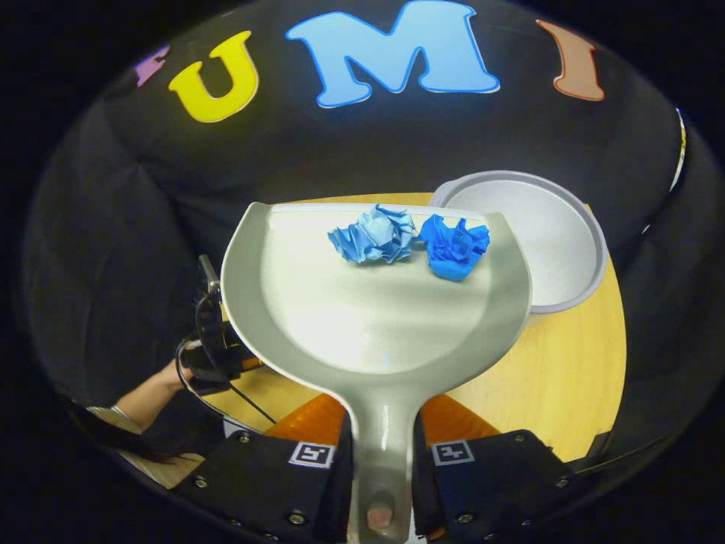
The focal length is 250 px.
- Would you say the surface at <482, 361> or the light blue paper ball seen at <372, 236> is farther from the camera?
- The light blue paper ball seen at <372, 236>
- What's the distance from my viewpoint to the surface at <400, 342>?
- 13.5 cm
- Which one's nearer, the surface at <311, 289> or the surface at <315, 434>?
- The surface at <315, 434>
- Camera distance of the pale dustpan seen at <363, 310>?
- 14.4 cm
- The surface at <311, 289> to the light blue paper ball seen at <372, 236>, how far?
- 5.3 cm
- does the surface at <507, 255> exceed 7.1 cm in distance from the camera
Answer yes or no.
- Yes
